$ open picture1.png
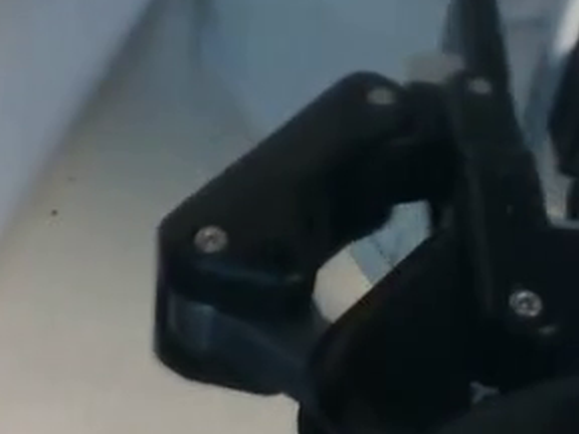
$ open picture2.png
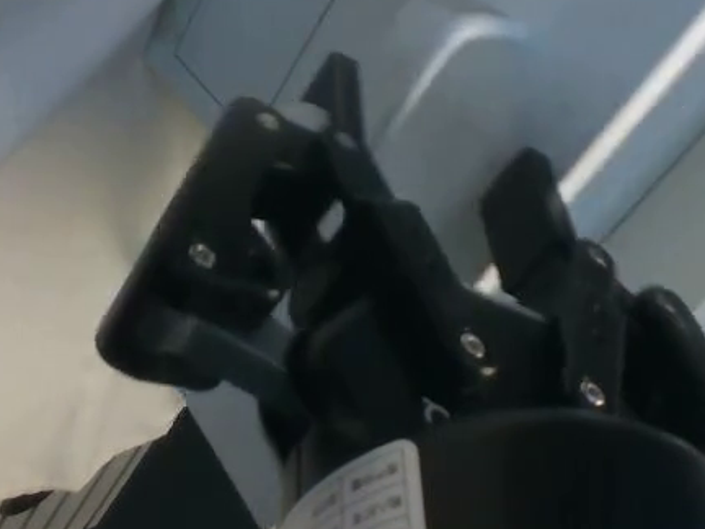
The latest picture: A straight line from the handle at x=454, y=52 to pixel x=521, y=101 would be 4.1 cm long.
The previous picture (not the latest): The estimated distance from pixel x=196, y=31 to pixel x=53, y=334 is 18.2 cm.
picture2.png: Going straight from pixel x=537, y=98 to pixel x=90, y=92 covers 27.3 cm.
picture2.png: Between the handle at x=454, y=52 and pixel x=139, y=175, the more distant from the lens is pixel x=139, y=175.
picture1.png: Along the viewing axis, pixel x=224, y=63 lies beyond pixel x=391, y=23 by 14.1 cm.
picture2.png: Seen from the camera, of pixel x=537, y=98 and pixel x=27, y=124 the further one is pixel x=27, y=124.
